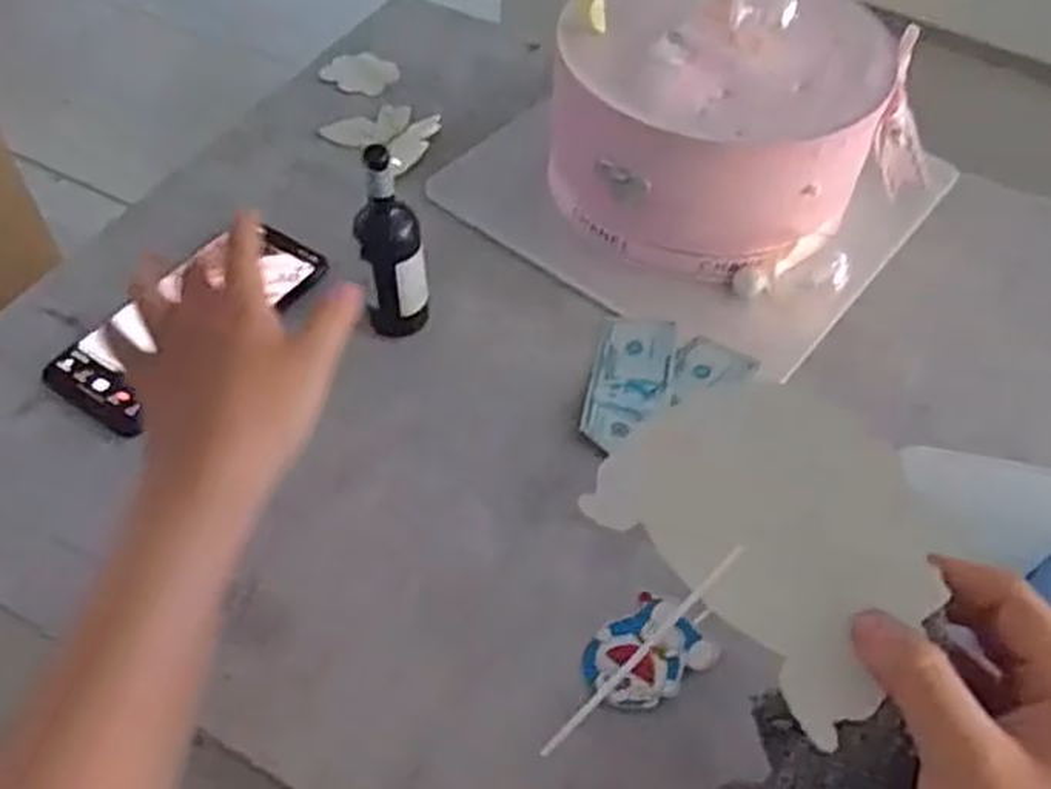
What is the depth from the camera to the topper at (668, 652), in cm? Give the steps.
Opposite edges: (603, 702), (693, 622)
Real span across the view ~ 5.4 cm
Span in pixels = sqrt((693 - 603)**2 + (702 - 622)**2) = 120 px
Focal length ~ 880 px
Distance from the camera = focal length * real span / span in pixels = 880 * 5.4 / 120 = 39.6 cm
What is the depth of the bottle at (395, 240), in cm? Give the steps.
Opposite edges: (369, 145), (407, 336)
Real span across the view ~ 10.3 cm
Span in pixels = sqrt((407 - 369)**2 + (336 - 145)**2) = 195 px
Distance from the camera = focal length * real span / span in pixels = 880 * 10.3 / 195 = 46.5 cm
